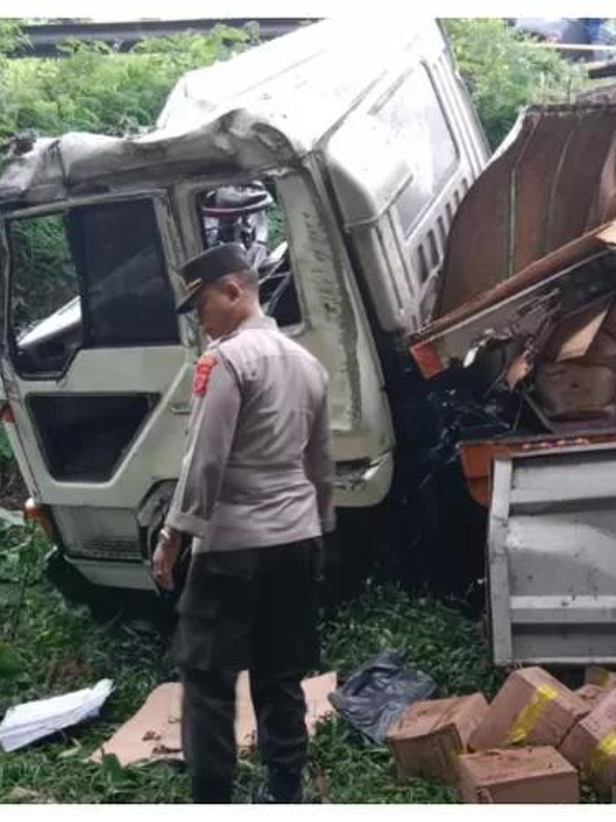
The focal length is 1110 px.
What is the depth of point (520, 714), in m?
2.402
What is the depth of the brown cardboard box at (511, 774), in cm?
229.9
